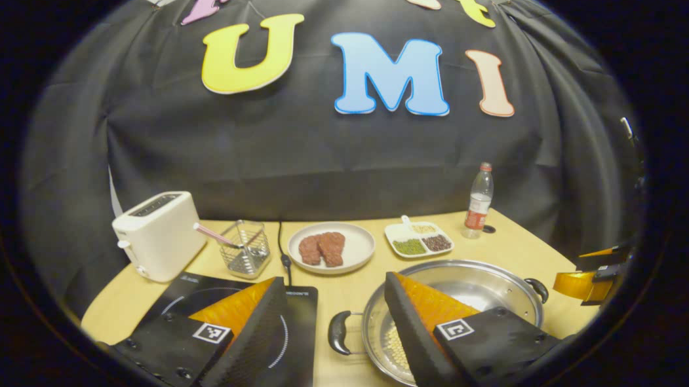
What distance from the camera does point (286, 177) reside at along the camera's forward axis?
60.2 centimetres

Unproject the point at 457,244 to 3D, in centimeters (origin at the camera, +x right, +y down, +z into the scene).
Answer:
(30.7, 15.7, 49.4)

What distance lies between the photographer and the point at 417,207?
2.141 ft

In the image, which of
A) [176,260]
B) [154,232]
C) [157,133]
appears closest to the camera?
[154,232]

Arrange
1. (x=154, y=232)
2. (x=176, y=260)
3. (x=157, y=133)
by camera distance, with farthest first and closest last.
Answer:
(x=157, y=133) > (x=176, y=260) > (x=154, y=232)

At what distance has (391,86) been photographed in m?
0.537

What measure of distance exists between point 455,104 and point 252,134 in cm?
64.8

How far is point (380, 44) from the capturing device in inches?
19.21

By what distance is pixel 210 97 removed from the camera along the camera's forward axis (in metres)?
0.481

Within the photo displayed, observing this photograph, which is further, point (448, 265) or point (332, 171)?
point (332, 171)

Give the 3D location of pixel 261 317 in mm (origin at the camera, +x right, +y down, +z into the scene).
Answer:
(-43, 77, 88)

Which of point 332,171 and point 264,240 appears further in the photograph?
point 332,171

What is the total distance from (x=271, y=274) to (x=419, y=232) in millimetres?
395

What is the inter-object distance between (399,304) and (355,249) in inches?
15.81

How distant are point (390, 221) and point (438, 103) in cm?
45.4

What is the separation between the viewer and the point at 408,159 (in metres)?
0.605

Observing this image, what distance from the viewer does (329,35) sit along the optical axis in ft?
1.527

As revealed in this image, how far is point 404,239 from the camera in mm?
513

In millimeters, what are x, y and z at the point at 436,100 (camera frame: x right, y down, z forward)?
(297, -327, 554)

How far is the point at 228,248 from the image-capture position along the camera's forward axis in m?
0.378

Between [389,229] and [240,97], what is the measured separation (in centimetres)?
61.3

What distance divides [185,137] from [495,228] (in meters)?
1.065
